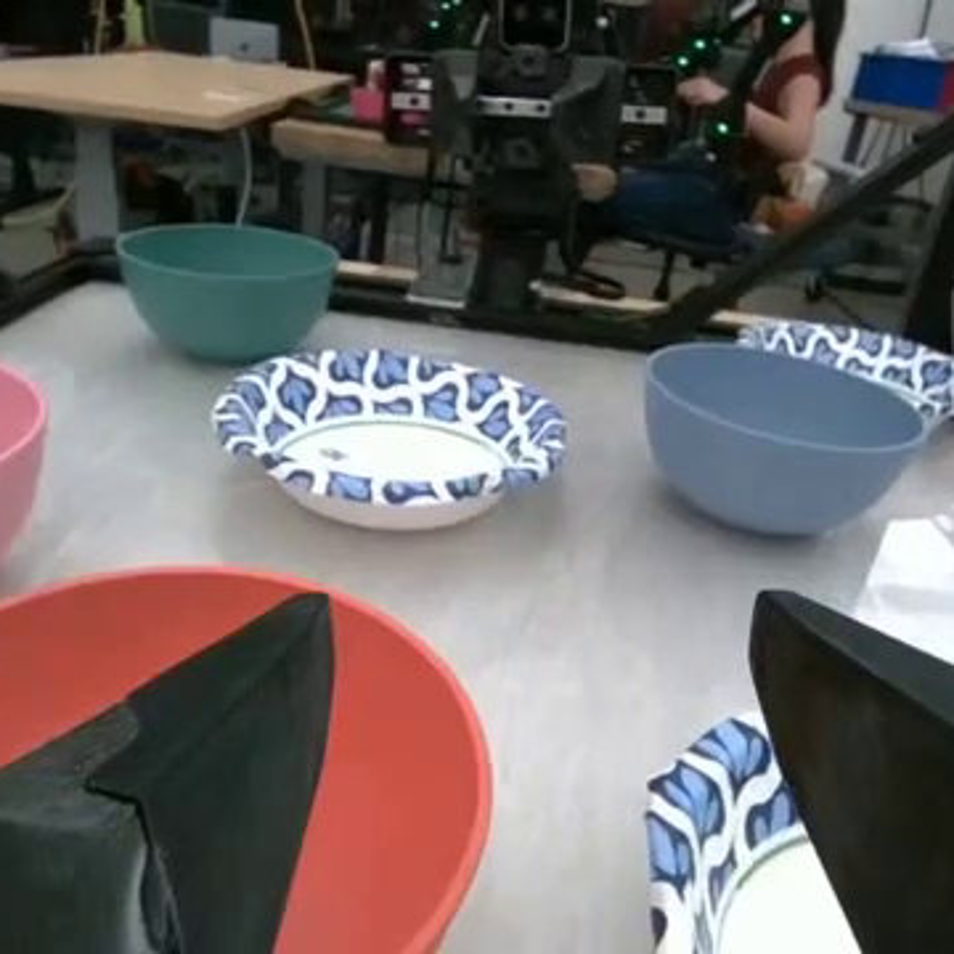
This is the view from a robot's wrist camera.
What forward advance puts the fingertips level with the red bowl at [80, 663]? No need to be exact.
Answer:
Estimated 11 cm.
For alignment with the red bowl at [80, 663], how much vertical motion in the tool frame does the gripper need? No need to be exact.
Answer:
You need 7 cm down.
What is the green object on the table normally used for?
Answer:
Holding or serving food.
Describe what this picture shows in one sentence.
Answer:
Two dark gripper fingers reach over a light grey table holding several coloured bowls and blue-and-white patterned paper dishes, with a cluttered workspace and a seated person in the background.
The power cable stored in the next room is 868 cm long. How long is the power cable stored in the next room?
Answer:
The power cable is 868 cm long.
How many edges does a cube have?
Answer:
A cube has 12 edges.
